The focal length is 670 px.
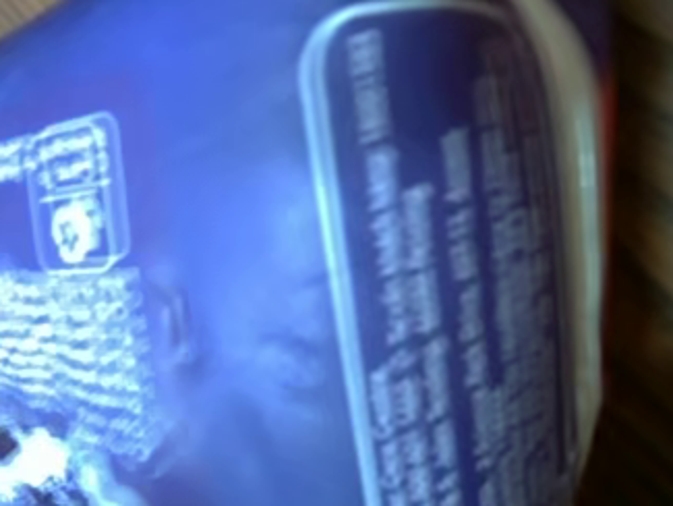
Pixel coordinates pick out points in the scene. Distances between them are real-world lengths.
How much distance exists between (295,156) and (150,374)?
1.05 inches

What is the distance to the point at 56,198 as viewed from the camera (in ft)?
0.220

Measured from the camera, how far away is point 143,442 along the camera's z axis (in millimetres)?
66

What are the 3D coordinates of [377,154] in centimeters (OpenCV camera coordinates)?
(0.3, -0.7, 5.1)

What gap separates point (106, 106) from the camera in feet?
0.206

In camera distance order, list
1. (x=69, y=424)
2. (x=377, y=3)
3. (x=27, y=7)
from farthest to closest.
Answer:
(x=27, y=7) > (x=69, y=424) > (x=377, y=3)

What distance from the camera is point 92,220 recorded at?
6.5 centimetres

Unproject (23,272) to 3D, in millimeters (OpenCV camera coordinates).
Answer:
(-33, 2, 71)

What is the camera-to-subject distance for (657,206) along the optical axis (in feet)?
0.267

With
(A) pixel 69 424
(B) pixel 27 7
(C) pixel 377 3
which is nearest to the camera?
(C) pixel 377 3

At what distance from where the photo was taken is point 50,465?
0.077 m

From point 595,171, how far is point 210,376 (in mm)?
39

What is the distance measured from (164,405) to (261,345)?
0.014 m

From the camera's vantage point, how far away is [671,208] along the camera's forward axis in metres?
0.080

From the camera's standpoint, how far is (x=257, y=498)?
60 mm

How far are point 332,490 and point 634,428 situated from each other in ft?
0.172

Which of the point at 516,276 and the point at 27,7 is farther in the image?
the point at 27,7

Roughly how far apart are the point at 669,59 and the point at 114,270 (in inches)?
2.57

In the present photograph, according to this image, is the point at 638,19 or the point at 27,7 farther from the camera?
the point at 27,7

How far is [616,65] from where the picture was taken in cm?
8.1

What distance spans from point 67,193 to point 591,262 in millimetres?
50

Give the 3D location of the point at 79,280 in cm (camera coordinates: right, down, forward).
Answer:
(-2.5, 0.3, 6.7)

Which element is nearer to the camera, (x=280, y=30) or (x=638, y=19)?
(x=280, y=30)
